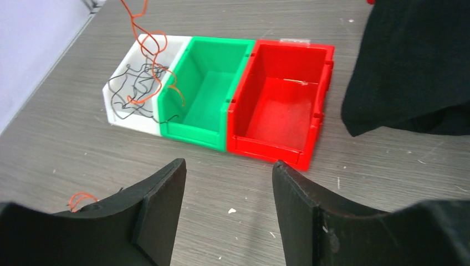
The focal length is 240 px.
Prompt: Suppose the black cloth near (408,91) gets nudged to the left in the picture; would it end up more centred?
A: yes B: no
Response: A

Prompt: Placing a thin print of this photo face up on a lightbox and looking down, which side would the white rectangular plastic bin near (132,83) appear on: right or left?
A: right B: left
Response: B

Prompt: Scanning this image left to right, as in English, would you reach the white rectangular plastic bin near (132,83) after or before the centre?
A: after B: before
Response: B

Prompt: Sorting the image centre and the black cloth near (408,91) by x descending, which comes first, the centre or the object?
A: the object B: the centre
Response: A

